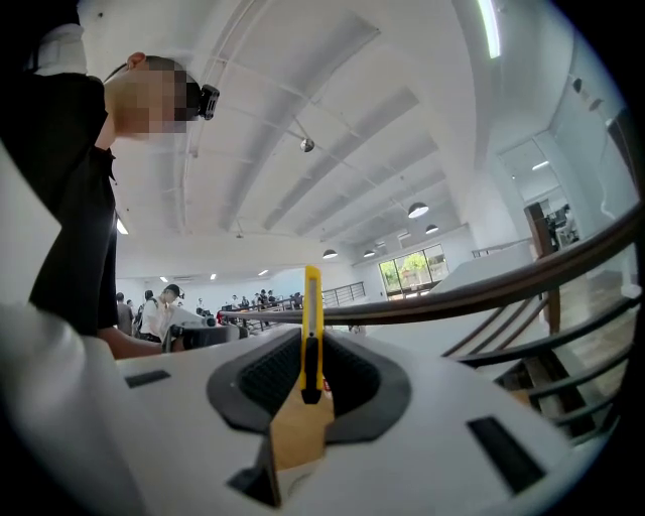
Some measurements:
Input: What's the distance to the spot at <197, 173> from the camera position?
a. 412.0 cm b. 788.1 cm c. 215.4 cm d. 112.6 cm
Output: c
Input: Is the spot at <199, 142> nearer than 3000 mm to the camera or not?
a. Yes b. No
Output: a
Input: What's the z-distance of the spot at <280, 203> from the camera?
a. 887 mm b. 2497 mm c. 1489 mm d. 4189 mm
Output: d
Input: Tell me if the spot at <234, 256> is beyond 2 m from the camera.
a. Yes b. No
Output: a
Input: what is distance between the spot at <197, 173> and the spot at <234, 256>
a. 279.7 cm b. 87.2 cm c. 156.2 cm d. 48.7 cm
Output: a
